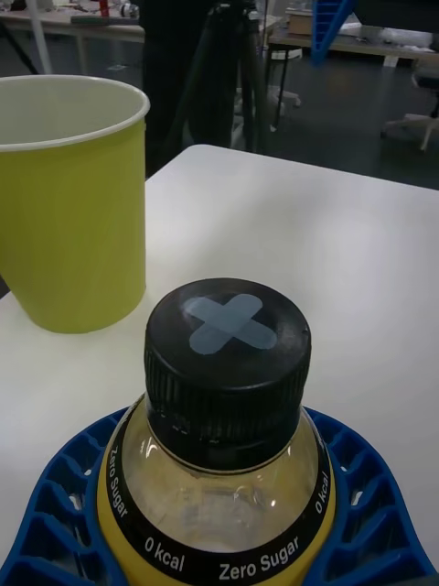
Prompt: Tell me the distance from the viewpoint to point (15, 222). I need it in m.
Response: 0.302 m

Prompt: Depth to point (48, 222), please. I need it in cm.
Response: 30.8 cm

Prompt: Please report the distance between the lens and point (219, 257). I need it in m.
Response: 0.539 m

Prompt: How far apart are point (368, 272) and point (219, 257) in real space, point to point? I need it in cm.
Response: 22.0 cm

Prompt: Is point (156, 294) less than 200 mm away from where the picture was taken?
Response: no

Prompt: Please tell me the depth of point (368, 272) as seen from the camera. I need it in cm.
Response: 52.6 cm

